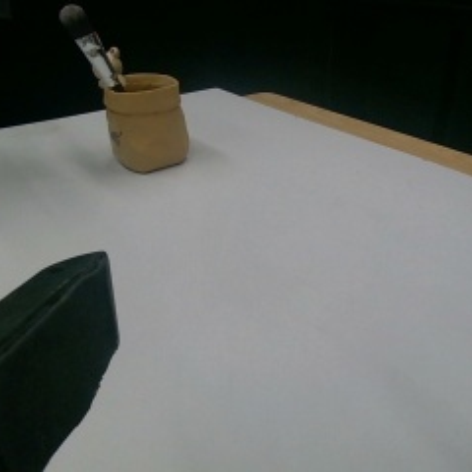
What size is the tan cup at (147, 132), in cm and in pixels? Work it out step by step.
True size ~ 9.9 cm
Edges: (137, 75), (155, 170)
Apparent size = sqrt((155 - 137)**2 + (170 - 75)**2) = 97 px
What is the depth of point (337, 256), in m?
0.299
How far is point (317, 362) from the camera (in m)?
0.219
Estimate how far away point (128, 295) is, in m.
0.263
